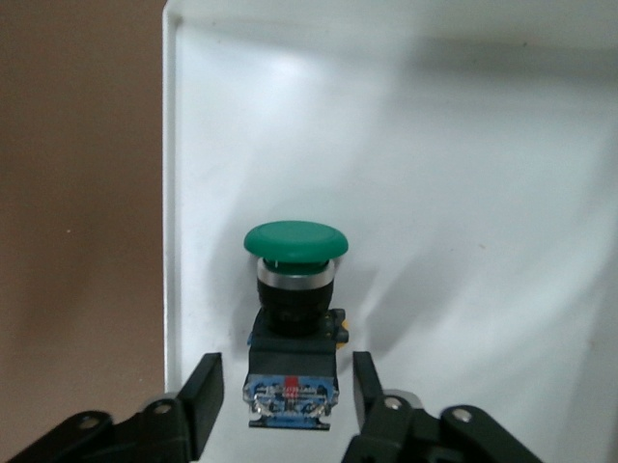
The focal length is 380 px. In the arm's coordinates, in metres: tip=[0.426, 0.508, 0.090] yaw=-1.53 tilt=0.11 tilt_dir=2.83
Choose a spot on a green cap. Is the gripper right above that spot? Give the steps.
Green cap: at (286, 241)
Spot straight below the gripper: (286, 368)
Gap right in the picture ≈ 0.002 m
Gap up in the picture ≈ 0.058 m
Picture right, in the arm's axes = (cos(yaw), sin(yaw)) = (cos(-1.53), sin(-1.53)) = (0.041, -0.999)
Picture up, in the arm's axes = (-sin(yaw), cos(yaw)) = (0.999, 0.041)
Move = gap right × picture right + gap up × picture up = 0.002 × (0.041, -0.999) + 0.058 × (0.999, 0.041) = (0.058, 0.000) m
New position = tip + move = (0.426, 0.508) + (0.058, 0.000) = (0.484, 0.508) m
Length of the move = √(0.058² + 0.000²) = 0.058 m
Lined up (within 0.02 m)? 0.058 ≥ 0.02, so no
